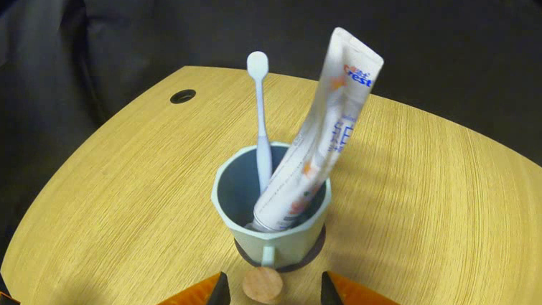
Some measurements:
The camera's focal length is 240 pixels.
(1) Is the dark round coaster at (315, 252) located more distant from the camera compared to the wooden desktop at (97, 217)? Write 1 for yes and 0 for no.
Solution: 0
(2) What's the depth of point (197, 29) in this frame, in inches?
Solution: roughly 16.4 in
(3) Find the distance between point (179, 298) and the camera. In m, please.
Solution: roughly 0.088 m
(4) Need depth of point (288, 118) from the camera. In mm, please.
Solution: roughly 344 mm
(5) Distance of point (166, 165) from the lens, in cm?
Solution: roughly 29.0 cm
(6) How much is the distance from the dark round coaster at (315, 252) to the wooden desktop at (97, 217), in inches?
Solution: roughly 11.0 in
